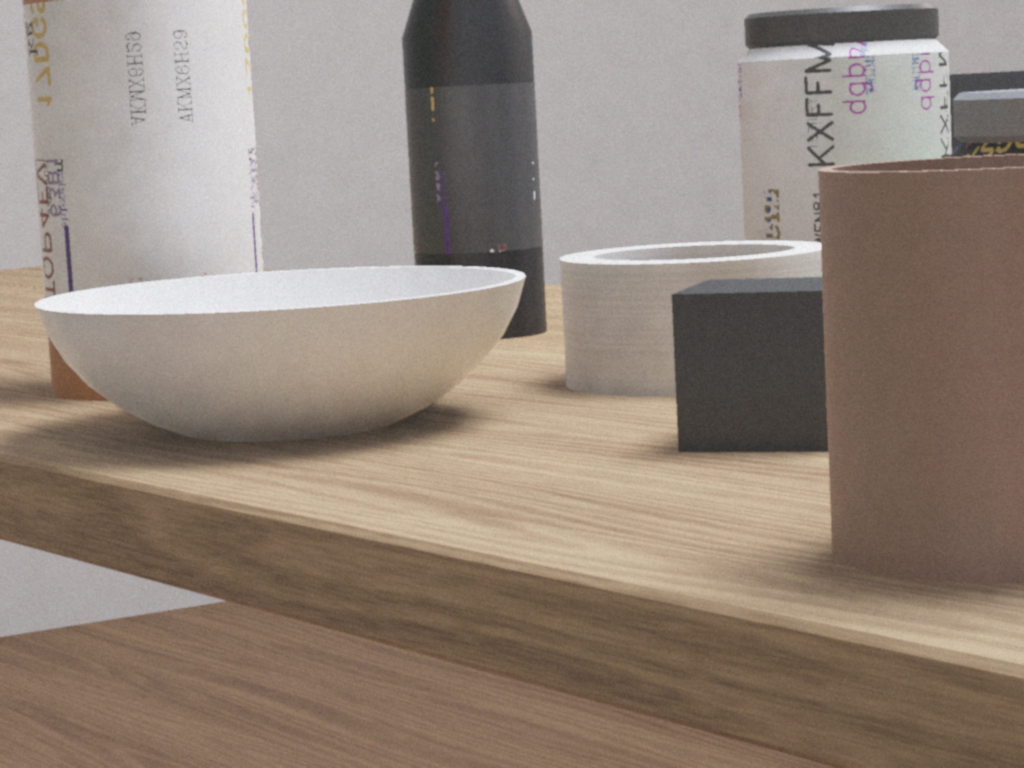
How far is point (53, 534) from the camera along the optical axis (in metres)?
0.773

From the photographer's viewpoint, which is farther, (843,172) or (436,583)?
(436,583)

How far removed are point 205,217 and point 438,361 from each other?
185mm

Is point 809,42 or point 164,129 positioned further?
point 809,42

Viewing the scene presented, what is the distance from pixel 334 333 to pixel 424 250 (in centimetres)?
34.3

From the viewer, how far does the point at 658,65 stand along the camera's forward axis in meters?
4.510

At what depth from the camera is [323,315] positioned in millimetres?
748

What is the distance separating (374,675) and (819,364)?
2918 millimetres

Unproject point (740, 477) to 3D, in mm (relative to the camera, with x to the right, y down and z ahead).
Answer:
(65, 26, 676)

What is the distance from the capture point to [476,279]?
34.34 inches

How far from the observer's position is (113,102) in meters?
0.915

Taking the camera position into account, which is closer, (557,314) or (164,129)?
(164,129)

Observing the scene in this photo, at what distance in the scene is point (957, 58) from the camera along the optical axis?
485.3cm

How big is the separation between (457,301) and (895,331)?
10.58 inches

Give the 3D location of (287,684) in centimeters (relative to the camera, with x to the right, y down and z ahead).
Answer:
(-33.4, 44.6, 355.2)

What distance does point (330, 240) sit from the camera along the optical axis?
4.212 metres

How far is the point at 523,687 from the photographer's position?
11.353ft
